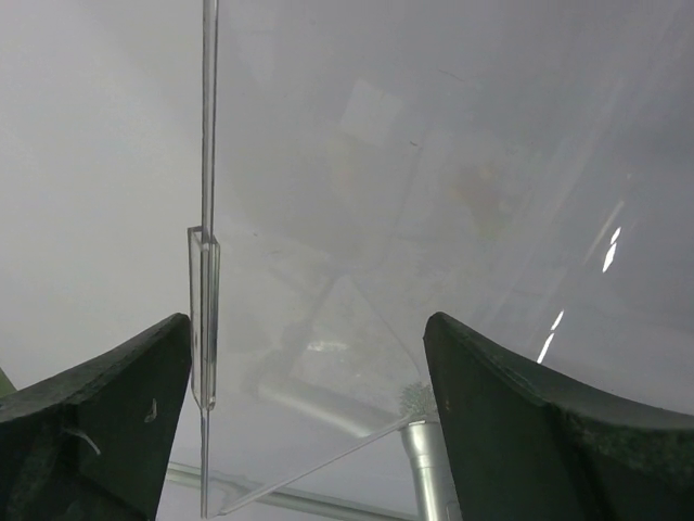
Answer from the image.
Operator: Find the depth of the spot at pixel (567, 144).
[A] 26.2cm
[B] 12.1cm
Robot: [A] 26.2cm
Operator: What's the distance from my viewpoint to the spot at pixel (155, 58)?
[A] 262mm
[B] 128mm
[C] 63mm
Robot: [A] 262mm
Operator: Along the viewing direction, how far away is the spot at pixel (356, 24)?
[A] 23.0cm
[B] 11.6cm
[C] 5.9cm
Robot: [A] 23.0cm
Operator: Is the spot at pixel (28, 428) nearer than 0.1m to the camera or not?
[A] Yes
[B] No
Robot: [A] Yes
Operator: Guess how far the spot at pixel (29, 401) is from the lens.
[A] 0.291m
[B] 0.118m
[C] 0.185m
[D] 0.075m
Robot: [D] 0.075m
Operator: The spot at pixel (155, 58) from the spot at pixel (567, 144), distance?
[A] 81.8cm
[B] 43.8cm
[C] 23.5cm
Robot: [C] 23.5cm
